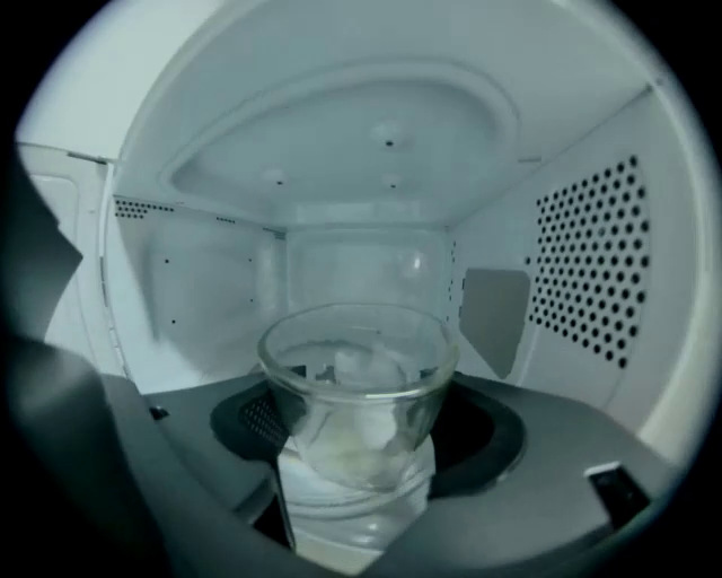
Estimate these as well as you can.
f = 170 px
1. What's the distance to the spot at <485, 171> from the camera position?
11.8 centimeters
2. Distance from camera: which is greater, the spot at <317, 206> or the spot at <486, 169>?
The spot at <317, 206>
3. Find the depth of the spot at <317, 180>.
16.1 centimeters
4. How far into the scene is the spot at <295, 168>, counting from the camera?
13.8 centimeters
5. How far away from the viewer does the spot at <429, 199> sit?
19.3 centimeters
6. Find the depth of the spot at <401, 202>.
21.2 centimeters
